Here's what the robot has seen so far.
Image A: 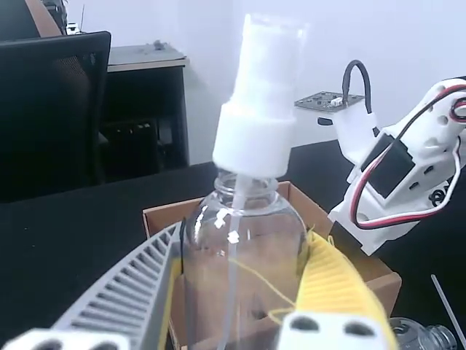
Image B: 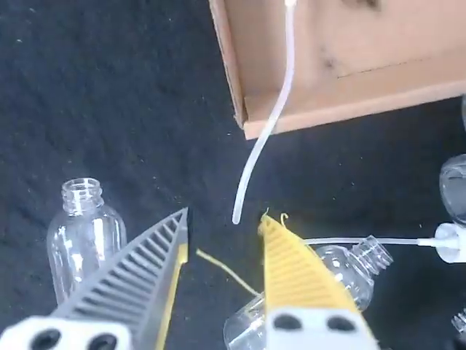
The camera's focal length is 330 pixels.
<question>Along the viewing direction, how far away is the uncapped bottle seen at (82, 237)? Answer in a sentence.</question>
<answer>The uncapped bottle seen at (82, 237) is at a depth of 0.172 m.</answer>
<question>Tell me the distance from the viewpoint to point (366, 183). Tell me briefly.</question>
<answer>From the lens, point (366, 183) is about 0.192 m away.</answer>
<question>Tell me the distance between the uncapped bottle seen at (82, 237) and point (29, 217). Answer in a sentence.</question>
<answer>The uncapped bottle seen at (82, 237) and point (29, 217) sit about 0.059 m from each other.</answer>
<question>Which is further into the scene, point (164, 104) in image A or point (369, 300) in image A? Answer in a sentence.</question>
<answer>Comparing point (164, 104) in image A with point (369, 300) in image A, the object at greater depth is point (164, 104) in image A.</answer>
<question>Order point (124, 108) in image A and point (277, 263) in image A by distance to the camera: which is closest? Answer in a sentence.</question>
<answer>From the camera's viewpoint, the closer of point (124, 108) in image A and point (277, 263) in image A is point (277, 263) in image A.</answer>
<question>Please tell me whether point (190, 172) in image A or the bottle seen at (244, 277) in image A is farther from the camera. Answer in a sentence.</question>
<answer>Checking point (190, 172) in image A against the bottle seen at (244, 277) in image A, the farther from the camera turns out to be point (190, 172) in image A.</answer>
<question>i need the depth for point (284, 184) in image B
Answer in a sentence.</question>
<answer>The camera sees point (284, 184) in image B at a depth of 0.193 m.</answer>
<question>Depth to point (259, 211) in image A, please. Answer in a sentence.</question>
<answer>Point (259, 211) in image A appears at a camera distance of 0.100 m.</answer>
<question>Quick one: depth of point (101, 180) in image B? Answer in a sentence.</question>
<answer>Point (101, 180) in image B appears at a camera distance of 0.196 m.</answer>
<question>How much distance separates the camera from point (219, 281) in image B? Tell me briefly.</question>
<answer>The depth of point (219, 281) in image B is 0.220 m.</answer>
